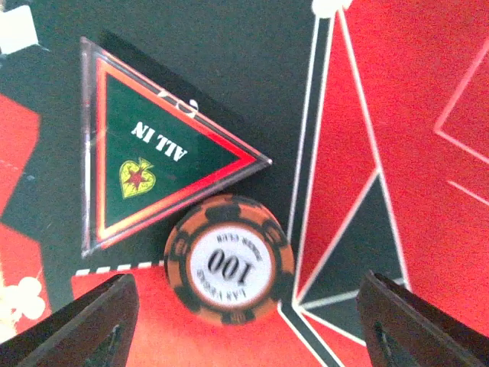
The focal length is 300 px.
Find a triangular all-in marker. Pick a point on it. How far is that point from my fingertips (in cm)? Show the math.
Where the fingertips would meet: pixel (247, 291), depth ≈ 9.5 cm
Triangular all-in marker: pixel (157, 157), depth ≈ 10.1 cm
Forward = object depth - fingertip depth = 10.1 - 9.5 = 0.6 cm
Right of the fingertips ≈ -3.1 cm
Down from the fingertips ≈ -4.3 cm
Total distance = √(forward² + right² + down²) = √(0.6² + (-3.1)² + (-4.3)²) = 5.3 cm
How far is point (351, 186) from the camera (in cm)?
10.7
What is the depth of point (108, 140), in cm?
10.1
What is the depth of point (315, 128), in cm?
10.5
